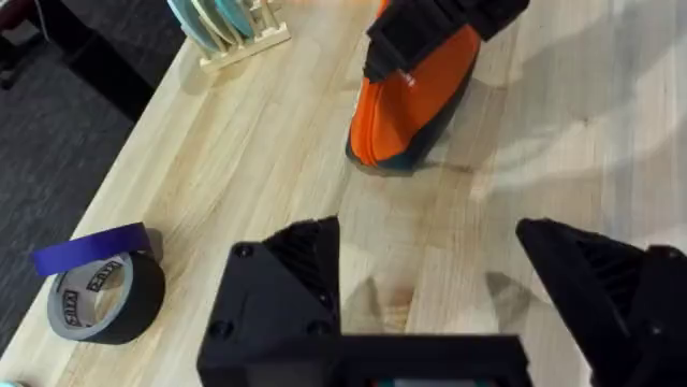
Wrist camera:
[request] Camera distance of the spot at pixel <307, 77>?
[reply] 0.484 metres.
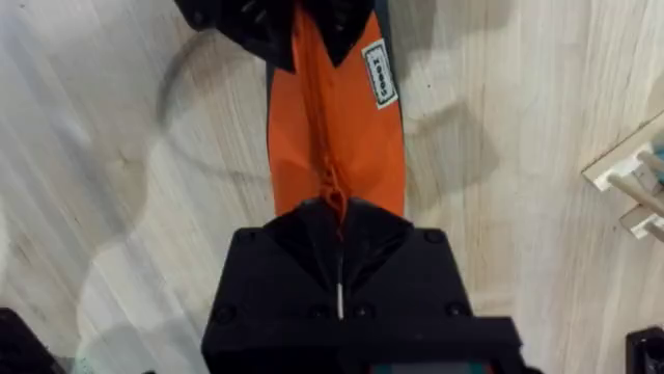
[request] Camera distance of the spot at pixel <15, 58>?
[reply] 0.256 metres.
